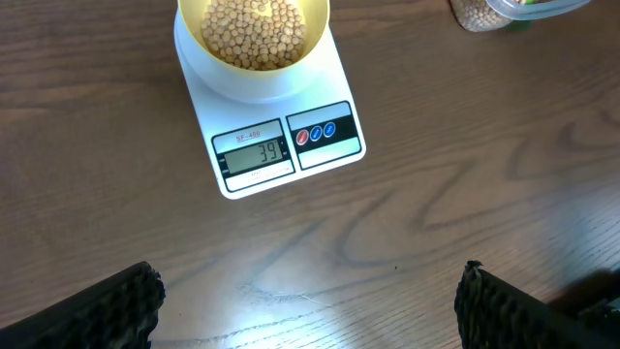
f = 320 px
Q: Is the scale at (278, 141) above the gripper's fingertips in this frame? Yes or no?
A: Yes.
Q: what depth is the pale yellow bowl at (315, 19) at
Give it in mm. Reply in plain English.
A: That's 281 mm.
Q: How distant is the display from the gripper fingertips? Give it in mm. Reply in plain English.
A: The display is 220 mm away.
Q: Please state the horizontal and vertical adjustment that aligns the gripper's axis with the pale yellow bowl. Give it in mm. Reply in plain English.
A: Shift 3 mm right and 73 mm up.
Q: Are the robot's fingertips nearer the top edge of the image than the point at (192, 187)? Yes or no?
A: No.
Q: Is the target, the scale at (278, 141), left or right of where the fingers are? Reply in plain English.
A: The answer is left.
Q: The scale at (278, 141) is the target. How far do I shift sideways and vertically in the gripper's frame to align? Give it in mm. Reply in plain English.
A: You'd move 33 mm left and 33 mm down.
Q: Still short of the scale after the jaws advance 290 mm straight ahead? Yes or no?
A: no
